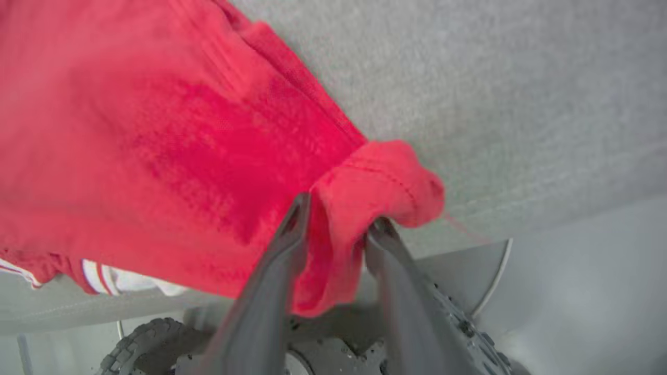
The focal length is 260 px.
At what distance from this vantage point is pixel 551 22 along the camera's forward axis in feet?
0.294

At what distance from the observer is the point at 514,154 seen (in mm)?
103

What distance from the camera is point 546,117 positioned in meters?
0.097

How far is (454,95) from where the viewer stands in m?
0.103

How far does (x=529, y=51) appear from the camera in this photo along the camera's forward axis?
93 millimetres

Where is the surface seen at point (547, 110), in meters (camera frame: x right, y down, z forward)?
(0.084, -0.029, 0.097)

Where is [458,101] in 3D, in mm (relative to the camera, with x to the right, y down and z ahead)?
(51, -34, 103)

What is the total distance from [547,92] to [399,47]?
6.0 cm

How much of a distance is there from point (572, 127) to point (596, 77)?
19mm

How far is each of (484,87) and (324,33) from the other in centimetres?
6.9

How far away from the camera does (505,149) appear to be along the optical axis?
0.341ft

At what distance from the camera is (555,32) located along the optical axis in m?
0.090

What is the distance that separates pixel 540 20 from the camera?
9.0cm

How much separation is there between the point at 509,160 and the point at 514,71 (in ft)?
0.114

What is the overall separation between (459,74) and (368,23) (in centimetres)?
4.3

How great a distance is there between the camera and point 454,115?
4.13 inches

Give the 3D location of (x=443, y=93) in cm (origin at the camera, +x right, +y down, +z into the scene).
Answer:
(4.5, -3.8, 10.4)

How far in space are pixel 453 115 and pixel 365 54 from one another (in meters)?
0.045
